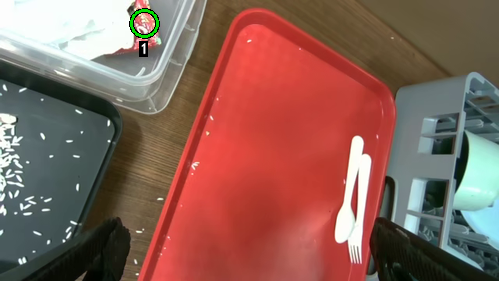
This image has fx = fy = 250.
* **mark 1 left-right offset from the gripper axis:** left by 10.7 centimetres
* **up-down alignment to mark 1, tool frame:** up by 6.8 centimetres
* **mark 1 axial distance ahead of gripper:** 21.2 centimetres
